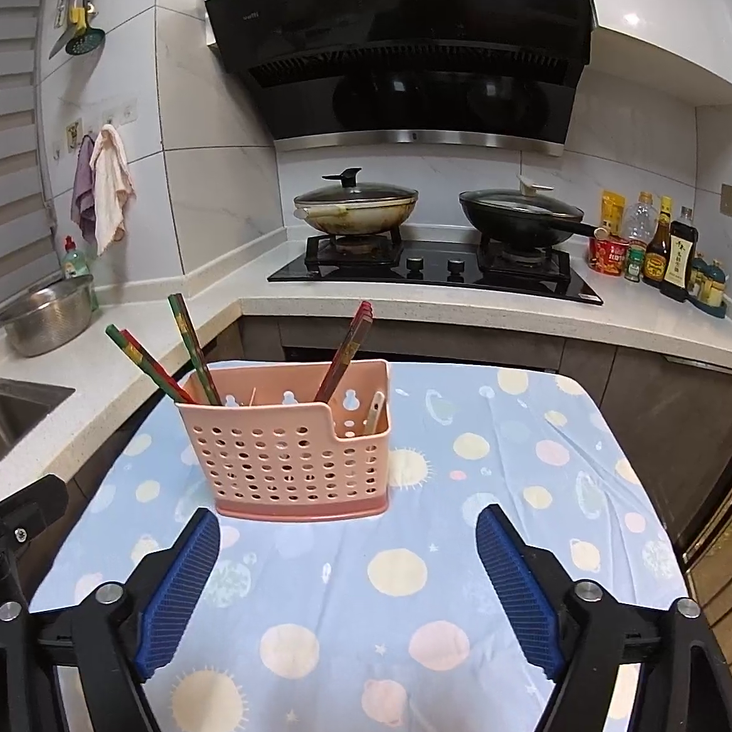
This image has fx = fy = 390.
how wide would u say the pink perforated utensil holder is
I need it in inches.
7.0 inches
